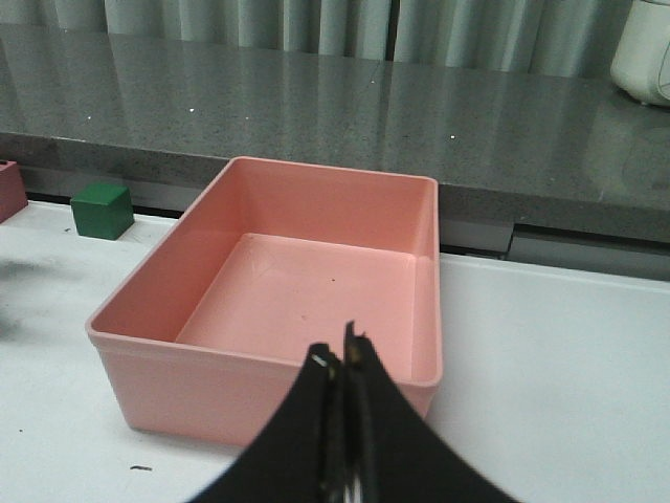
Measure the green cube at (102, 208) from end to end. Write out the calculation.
True size ≈ 6.6 cm
Opposite edges: (102, 183), (102, 237)
Size in pixels = 237 − 183 = 54 px
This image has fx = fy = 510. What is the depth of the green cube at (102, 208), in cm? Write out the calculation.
Distance = focal length × true size ÷ size in pixels = 510 × 6.6 ÷ 54 = 62.3 cm
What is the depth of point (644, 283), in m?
0.604
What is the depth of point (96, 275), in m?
0.566
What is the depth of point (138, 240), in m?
0.629
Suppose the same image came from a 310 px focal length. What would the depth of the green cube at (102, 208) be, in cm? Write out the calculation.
Distance = focal length × true size ÷ size in pixels = 310 × 6.6 ÷ 54 = 37.9 cm
